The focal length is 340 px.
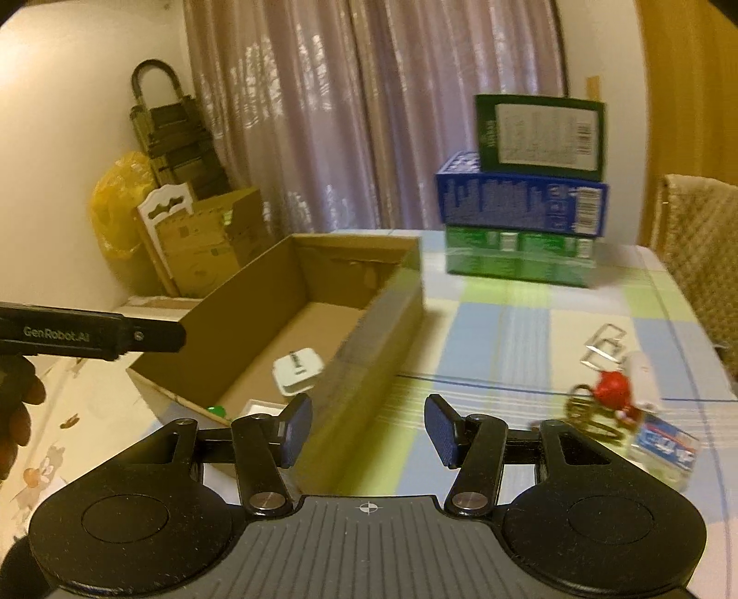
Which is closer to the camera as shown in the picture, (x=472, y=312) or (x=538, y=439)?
(x=538, y=439)

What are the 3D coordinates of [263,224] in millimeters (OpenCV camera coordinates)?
(-427, -385, 1326)

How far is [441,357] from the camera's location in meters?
0.447

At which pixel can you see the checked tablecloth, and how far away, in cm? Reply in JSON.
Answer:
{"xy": [508, 332], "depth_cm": 46.4}

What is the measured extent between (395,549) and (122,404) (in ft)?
3.677

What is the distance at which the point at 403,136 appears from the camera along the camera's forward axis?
138.9 centimetres

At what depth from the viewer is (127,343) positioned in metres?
0.149

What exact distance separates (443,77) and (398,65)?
197mm

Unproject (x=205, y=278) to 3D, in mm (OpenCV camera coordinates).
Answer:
(-654, -164, 1274)

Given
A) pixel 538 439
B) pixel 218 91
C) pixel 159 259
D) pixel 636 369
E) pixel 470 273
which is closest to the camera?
pixel 538 439

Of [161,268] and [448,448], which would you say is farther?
[161,268]

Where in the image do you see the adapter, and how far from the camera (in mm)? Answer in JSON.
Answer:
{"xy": [298, 371], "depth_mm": 413}

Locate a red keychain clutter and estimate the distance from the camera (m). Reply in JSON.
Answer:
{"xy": [611, 392], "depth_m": 0.302}

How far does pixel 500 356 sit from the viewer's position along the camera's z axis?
0.429m

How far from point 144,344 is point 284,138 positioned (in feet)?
5.651

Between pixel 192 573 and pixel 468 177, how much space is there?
21.86 inches

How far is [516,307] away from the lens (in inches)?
19.92

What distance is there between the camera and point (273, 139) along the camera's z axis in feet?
5.233

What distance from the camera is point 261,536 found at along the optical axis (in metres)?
0.047

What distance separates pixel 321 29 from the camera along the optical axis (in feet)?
3.862
